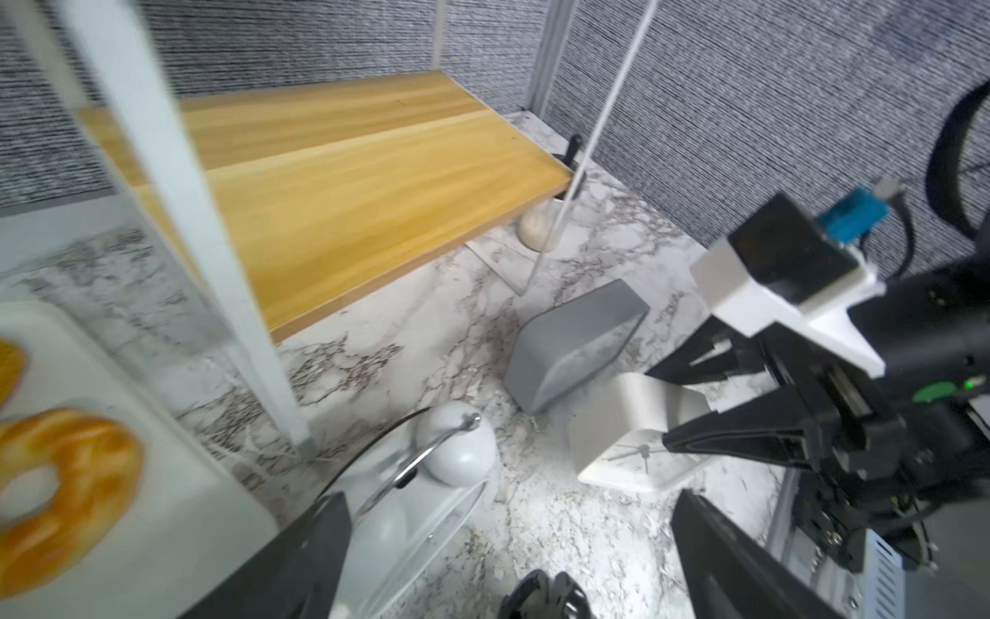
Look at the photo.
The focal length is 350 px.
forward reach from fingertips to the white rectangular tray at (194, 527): 3 inches
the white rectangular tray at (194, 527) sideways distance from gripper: 8 inches to the left
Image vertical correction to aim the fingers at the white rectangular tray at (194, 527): down
